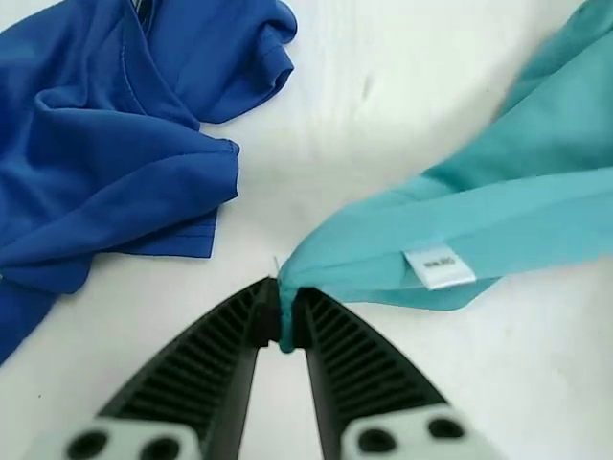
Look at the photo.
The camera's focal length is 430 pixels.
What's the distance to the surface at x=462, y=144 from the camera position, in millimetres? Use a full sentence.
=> The surface at x=462, y=144 lies at roughly 209 mm from the camera.
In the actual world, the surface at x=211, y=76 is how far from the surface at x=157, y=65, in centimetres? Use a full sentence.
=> The distance separating the surface at x=211, y=76 and the surface at x=157, y=65 is roughly 2.5 cm.
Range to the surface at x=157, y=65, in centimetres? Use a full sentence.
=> Along the camera's viewing axis, the surface at x=157, y=65 is 20.7 cm out.
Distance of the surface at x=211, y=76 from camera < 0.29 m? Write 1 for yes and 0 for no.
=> 1
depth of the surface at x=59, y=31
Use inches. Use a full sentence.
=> The surface at x=59, y=31 has a depth from the camera of 9.0 in.
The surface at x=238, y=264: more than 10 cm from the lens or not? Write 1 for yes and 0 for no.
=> 1
